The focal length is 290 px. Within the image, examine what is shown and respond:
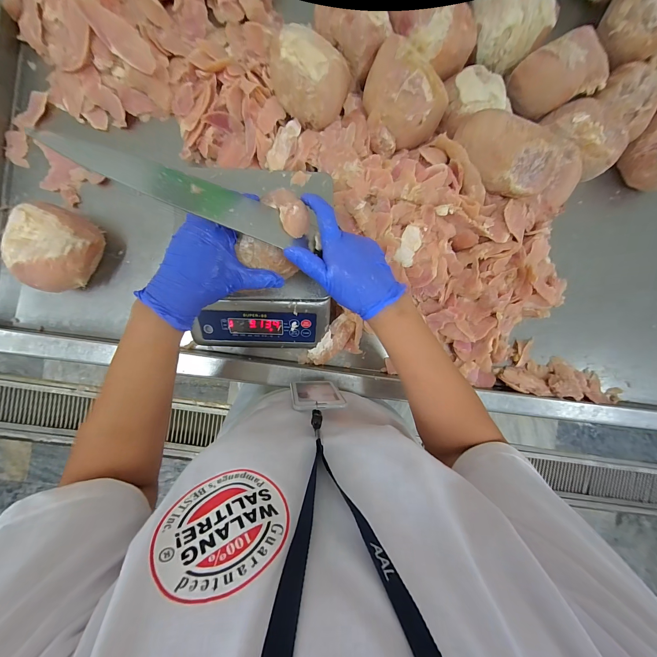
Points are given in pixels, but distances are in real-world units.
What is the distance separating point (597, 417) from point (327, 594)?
1.979 feet

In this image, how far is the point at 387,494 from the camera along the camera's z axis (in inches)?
8.57

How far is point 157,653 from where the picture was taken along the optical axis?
134 mm

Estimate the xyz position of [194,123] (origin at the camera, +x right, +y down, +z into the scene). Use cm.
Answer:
(-22.4, -34.2, 48.6)

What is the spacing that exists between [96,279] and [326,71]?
0.50 m

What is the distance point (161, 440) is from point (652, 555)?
7.663 ft

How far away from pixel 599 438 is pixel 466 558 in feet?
5.96

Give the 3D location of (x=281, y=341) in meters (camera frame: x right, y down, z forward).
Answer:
(-0.079, 0.023, 0.491)

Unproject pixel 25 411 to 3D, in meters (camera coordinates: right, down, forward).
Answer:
(-1.406, 0.387, 1.351)

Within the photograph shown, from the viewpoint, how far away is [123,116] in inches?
19.47

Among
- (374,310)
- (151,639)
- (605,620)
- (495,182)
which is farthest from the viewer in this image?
(495,182)

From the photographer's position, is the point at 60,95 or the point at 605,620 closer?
the point at 605,620

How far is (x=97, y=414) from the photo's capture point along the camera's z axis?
0.940ft

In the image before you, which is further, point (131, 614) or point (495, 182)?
point (495, 182)

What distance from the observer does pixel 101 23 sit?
420 millimetres

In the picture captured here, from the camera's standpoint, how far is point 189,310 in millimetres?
294

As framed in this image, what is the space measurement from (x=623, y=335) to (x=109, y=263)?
0.98m

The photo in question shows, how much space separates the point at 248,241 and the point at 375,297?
152mm

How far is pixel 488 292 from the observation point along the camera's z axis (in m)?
0.49

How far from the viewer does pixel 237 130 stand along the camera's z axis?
0.50 metres

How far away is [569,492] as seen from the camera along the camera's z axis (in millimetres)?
1461

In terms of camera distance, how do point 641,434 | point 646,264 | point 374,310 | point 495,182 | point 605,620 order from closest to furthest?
point 605,620, point 374,310, point 495,182, point 646,264, point 641,434

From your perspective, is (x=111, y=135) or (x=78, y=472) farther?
(x=111, y=135)
